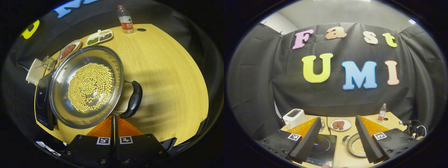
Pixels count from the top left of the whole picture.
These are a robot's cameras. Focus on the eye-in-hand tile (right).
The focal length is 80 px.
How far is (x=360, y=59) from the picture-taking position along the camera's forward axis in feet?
2.51

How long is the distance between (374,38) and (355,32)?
274 millimetres

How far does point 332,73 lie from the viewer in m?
0.79

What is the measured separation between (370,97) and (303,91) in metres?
0.78

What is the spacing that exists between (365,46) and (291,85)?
3.437 feet

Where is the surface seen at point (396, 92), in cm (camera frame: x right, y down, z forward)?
(76.5, 12.6, 71.1)

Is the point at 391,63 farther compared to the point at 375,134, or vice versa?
the point at 391,63

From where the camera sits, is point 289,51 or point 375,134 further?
point 289,51

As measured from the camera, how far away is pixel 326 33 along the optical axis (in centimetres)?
77.3

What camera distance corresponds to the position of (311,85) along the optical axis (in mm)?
808

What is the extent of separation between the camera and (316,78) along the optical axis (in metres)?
0.80

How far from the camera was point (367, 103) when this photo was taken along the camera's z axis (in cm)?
76.8

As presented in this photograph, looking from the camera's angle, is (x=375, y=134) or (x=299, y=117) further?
(x=299, y=117)

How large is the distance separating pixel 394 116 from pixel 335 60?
102.3 cm

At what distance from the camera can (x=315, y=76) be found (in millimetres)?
797

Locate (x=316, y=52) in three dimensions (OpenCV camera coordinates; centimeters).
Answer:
(-23.0, -42.5, 79.6)

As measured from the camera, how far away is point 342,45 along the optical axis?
0.77 meters
